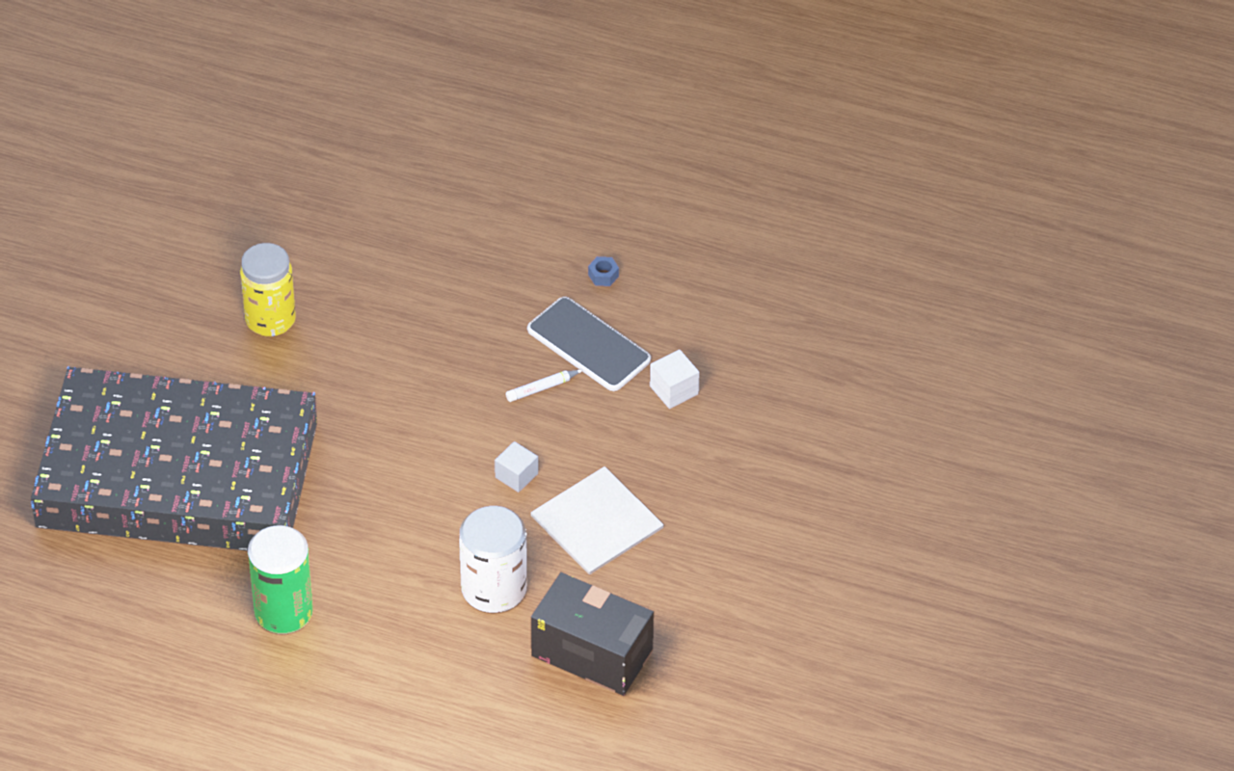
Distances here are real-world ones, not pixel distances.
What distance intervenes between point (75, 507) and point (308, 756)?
16.43 inches

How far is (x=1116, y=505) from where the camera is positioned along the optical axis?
4740 millimetres

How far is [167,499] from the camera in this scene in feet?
15.300

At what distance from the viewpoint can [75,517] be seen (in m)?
4.680

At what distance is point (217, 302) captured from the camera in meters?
4.927

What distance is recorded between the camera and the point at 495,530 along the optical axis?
4.571 m

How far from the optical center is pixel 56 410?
15.571ft

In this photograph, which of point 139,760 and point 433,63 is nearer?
point 139,760

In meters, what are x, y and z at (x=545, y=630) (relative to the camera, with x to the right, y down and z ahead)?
(-0.080, 0.273, 4.544)

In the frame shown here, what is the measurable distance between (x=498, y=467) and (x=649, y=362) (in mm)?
250

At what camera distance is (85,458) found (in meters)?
4.701

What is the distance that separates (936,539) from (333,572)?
0.694 meters

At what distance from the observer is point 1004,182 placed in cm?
506.0

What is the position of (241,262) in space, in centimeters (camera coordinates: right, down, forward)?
(-45.6, -14.9, 496.7)

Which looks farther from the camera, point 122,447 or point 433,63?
point 433,63

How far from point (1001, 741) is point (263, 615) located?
83.6 centimetres
